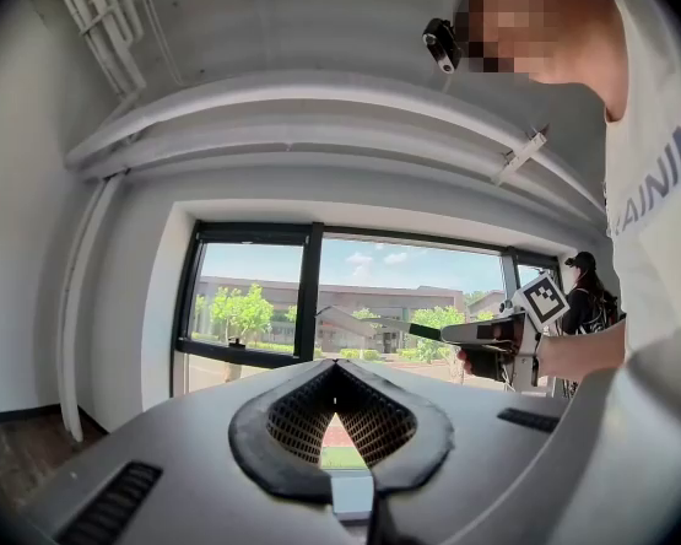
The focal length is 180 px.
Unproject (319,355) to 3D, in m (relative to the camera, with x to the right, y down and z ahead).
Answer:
(-0.133, 0.541, 1.148)

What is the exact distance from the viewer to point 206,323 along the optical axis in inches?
44.73

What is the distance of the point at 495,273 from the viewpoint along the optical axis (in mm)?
1440

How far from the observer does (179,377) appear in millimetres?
964

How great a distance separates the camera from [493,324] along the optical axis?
8.91 inches

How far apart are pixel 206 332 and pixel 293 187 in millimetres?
1166

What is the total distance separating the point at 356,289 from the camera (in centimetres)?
127.9

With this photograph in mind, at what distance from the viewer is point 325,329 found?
1189mm

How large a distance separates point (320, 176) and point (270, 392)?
1171mm

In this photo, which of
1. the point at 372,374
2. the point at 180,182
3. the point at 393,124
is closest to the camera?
the point at 372,374

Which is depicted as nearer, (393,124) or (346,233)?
(393,124)

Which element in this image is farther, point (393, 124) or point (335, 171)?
point (335, 171)

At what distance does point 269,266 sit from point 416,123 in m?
1.244

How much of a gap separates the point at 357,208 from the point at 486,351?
3.153 feet

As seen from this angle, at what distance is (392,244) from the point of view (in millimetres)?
1383

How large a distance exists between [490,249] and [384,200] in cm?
116.0

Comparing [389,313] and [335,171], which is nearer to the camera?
[335,171]

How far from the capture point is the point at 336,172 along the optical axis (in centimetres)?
106.3

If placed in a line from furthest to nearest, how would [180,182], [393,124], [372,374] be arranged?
[180,182], [393,124], [372,374]

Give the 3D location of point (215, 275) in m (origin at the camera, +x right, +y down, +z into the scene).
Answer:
(-0.928, 0.026, 1.217)

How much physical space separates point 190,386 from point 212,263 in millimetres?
966

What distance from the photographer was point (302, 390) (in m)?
0.076

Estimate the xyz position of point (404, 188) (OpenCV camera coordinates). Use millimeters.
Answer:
(405, -529, 1081)
